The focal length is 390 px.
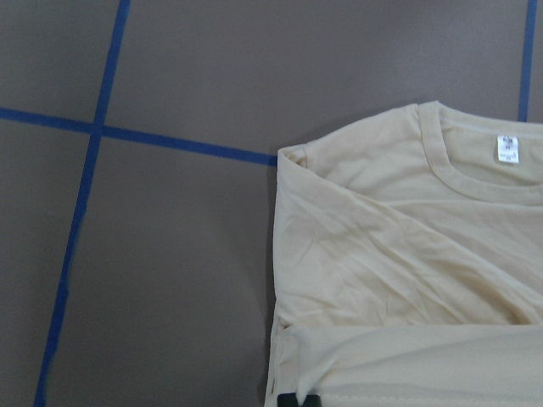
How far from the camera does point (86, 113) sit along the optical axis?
1.192ft

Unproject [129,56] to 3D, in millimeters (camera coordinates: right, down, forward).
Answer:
(-134, -141, 371)

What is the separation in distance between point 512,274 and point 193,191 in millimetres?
308

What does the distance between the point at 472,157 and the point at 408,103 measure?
80mm

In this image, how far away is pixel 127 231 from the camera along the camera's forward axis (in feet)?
1.167

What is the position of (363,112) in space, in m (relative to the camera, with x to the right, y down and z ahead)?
(0.088, -0.090, 0.378)

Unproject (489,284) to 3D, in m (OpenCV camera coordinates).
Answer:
(0.203, 0.073, 0.367)

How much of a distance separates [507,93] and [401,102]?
108mm

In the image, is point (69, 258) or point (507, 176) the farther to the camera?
point (507, 176)

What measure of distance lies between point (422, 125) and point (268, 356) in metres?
0.259

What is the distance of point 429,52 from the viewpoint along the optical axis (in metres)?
0.387

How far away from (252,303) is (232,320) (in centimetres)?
2.3

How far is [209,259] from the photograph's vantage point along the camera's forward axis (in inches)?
14.10

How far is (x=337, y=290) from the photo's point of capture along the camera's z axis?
0.354 metres

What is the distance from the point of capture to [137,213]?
358 mm

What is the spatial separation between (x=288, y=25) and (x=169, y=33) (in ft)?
0.374

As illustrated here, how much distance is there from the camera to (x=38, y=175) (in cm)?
35.5

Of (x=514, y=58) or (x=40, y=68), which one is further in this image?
(x=514, y=58)

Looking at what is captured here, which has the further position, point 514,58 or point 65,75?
point 514,58

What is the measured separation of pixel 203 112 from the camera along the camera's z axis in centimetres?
36.9

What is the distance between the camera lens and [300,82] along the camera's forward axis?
0.377 meters
